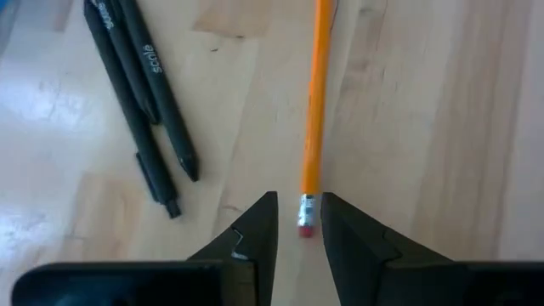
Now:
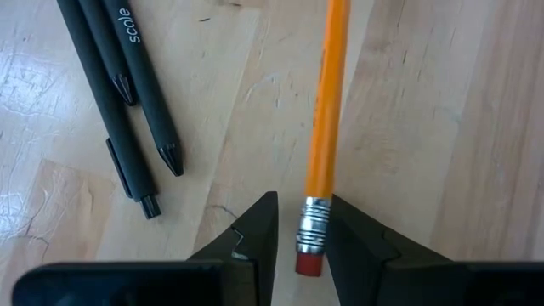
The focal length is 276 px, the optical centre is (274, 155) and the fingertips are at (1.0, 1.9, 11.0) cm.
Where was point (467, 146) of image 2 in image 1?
[440, 147]
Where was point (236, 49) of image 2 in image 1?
[241, 74]
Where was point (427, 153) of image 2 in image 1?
[405, 154]
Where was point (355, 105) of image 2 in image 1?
[343, 116]
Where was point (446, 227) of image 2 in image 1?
[425, 218]
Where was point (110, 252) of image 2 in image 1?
[139, 248]
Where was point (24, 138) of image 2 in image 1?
[68, 155]
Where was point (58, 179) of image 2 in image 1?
[97, 188]
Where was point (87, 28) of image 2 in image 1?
[118, 62]
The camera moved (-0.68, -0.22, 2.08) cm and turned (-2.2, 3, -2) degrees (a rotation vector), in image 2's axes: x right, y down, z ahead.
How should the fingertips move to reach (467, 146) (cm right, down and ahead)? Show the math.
Same point in image 1: (440, 147)
Lens distortion: small
Corrected for the turn = (440, 147) rotated by (2.2, -3, 2) degrees = (421, 142)
Parallax in x = 421 - 467 = -46 px
Pixels from centre = 421 - 274 = 147 px
Depth = (focal length * move right - pixels from centre * move ahead) / parallax = (276 * (-0.68) - 147 * 2.08) / (-46) = (-187.68 - 305.76) / (-46) = -493.44 / (-46) = 10.7 cm
Right of the camera = (x - centre x) * depth / focal length = (467 - 274) * 10.7 / 276 = 7.5 cm
Down from the camera = (y - centre y) * depth / focal length = (146 - 155) * 10.7 / 276 = -0.3 cm
Offset = (right, down, depth) - fingertips = (7.5, -0.3, 10.7) - (1.0, 1.9, 11.0) = (6.5, -2.2, -0.3) cm
If I closed now, would that point be between the fingertips? no
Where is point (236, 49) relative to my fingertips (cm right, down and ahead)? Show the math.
Same point in image 1: (241, 74)
Lens distortion: small
Corrected for the turn = (241, 74) rotated by (2.2, -3, 2) degrees = (229, 60)
Parallax in y = 60 - 49 = 11 px
Pixels from centre = 60 - 155 = -95 px
Depth = (focal length * move down - pixels from centre * move ahead) / parallax = (276 * (-0.22) - (-95) * 2.08) / 11 = (-60.72 - (-197.6)) / 11 = 136.88 / 11 = 12.4 cm
Right of the camera = (x - centre x) * depth / focal length = (236 - 274) * 12.4 / 276 = -1.7 cm
Down from the camera = (y - centre y) * depth / focal length = (49 - 155) * 12.4 / 276 = -4.8 cm
Offset = (right, down, depth) - fingertips = (-1.7, -4.8, 12.4) - (1.0, 1.9, 11.0) = (-2.7, -6.7, 1.4) cm
If I closed now, would that point be between the fingertips? no
